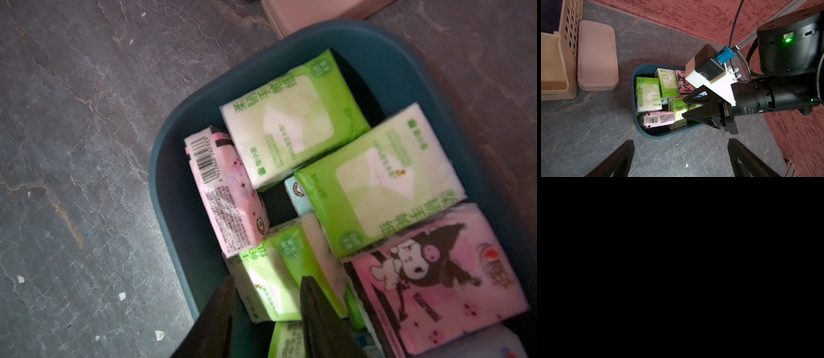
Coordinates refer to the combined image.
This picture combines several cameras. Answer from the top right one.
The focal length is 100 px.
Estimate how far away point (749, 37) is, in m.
0.690
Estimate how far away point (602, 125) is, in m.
0.206
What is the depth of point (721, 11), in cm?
47.7
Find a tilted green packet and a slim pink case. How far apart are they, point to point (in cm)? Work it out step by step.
Tilted green packet: pixel (678, 107), depth ≈ 25.3 cm
Slim pink case: pixel (597, 56), depth ≈ 22.1 cm
Difference across the image ≈ 21.1 cm
Depth difference = 25.3 - 22.1 = 3.2 cm
Distance = √(difference across the image² + depth difference²) = √(21.1² + 3.2²) = 21.3 cm
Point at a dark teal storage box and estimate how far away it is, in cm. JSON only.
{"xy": [633, 91], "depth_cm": 20.0}
